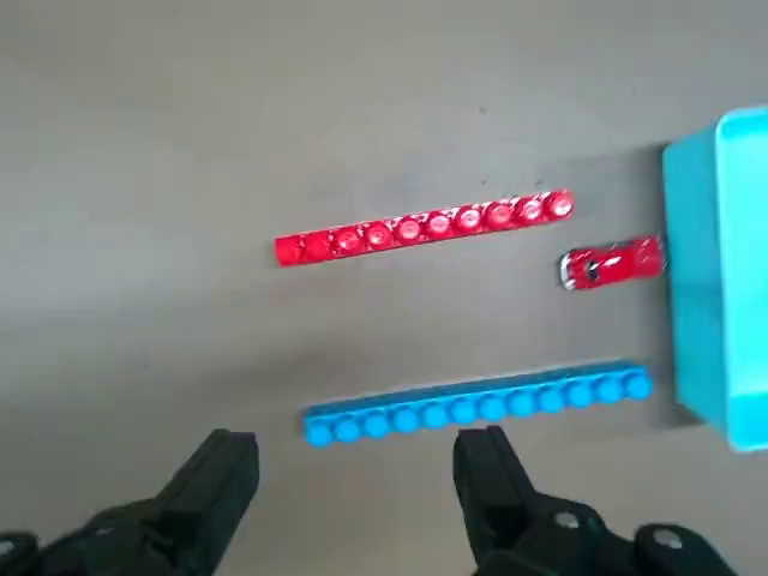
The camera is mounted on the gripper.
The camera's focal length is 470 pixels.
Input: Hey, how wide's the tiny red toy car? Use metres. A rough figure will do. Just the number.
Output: 0.04
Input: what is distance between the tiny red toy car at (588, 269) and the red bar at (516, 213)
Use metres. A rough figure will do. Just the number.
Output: 0.11
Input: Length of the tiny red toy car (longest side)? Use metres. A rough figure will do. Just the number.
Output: 0.11
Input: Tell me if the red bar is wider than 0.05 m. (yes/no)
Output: No.
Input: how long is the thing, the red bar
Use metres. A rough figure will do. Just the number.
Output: 0.30
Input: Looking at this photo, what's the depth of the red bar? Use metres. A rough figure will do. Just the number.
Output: 0.46
